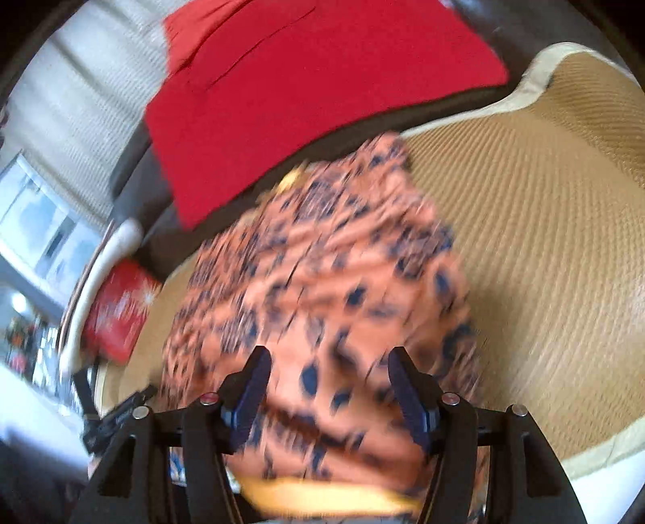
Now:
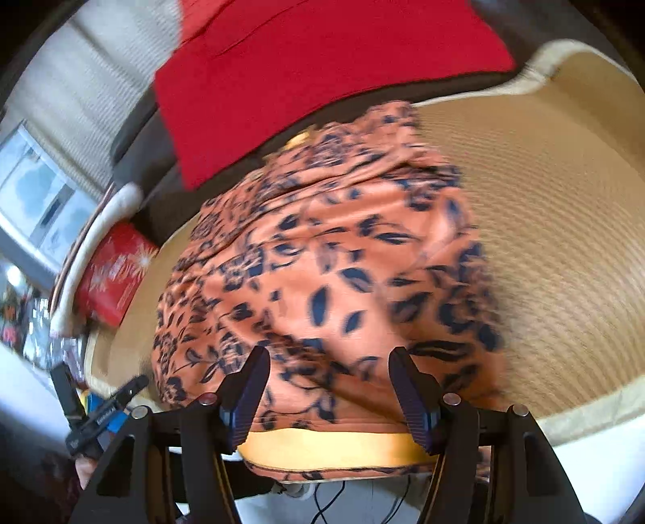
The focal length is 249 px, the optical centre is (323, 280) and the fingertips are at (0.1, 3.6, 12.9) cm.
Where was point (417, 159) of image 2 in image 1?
[405, 216]
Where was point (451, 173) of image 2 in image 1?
[440, 230]
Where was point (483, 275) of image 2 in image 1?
[470, 351]
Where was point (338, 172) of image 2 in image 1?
[326, 231]
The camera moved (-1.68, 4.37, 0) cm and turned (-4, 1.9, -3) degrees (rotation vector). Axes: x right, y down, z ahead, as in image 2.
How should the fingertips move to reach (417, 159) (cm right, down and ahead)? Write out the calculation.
Match in image 1: (405, 216)
Lens distortion: too large to triangulate
Estimated depth ≈ 19.1 cm
Right of the camera ≈ 8.4 cm
Down from the camera ≈ -10.8 cm
From the fingertips = (right, down, depth) − fingertips = (8.4, -10.8, 19.1) − (0.1, 3.6, 12.9) = (8.3, -14.4, 6.2) cm
Between the fingers? no
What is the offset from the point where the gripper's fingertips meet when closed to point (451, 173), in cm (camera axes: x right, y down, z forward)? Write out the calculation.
Match in image 1: (440, 230)
Lens distortion: too large to triangulate
Estimated depth ≈ 17.9 cm
Right of the camera ≈ 11.1 cm
Down from the camera ≈ -9.3 cm
From the fingertips = (right, down, depth) − fingertips = (11.1, -9.3, 17.9) − (0.1, 3.6, 12.9) = (11.0, -12.9, 5.0) cm
Between the fingers? no
